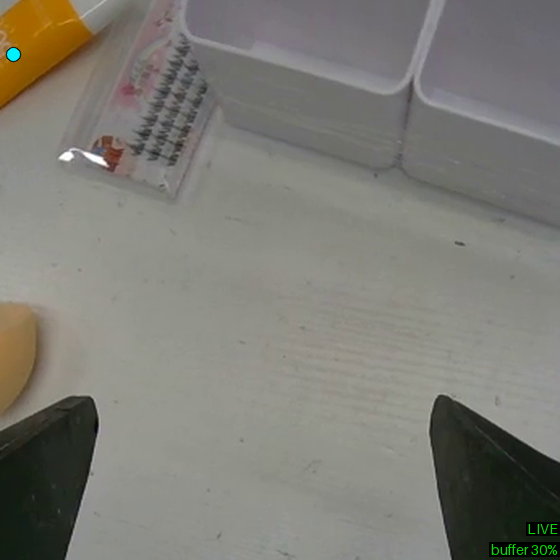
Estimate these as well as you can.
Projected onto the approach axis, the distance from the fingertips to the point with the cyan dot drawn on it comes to 23 centimetres.
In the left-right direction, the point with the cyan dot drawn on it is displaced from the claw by 13 centimetres to the left.
